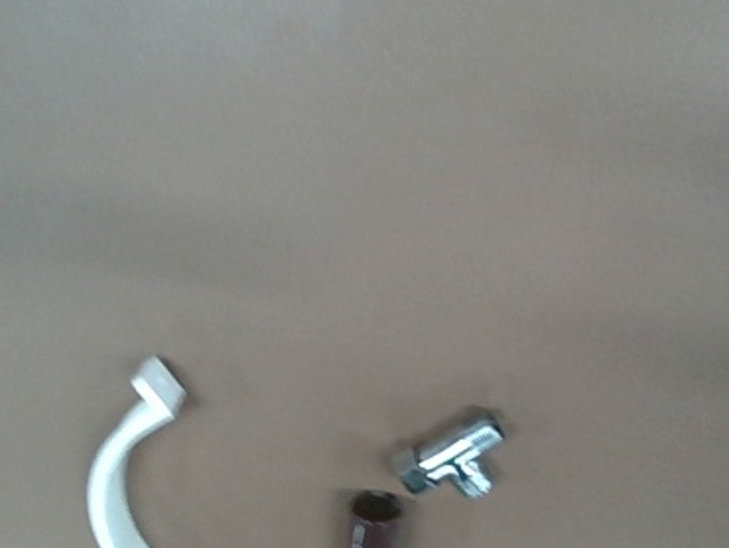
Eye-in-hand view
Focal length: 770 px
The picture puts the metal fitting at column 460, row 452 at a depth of 0.39 m.
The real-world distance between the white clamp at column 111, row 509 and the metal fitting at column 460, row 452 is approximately 0.20 m.
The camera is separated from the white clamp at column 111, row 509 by 0.45 m.
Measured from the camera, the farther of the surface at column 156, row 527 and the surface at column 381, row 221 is the surface at column 156, row 527.
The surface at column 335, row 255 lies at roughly 0.39 m from the camera.
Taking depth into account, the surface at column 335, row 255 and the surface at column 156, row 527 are 0.21 m apart.
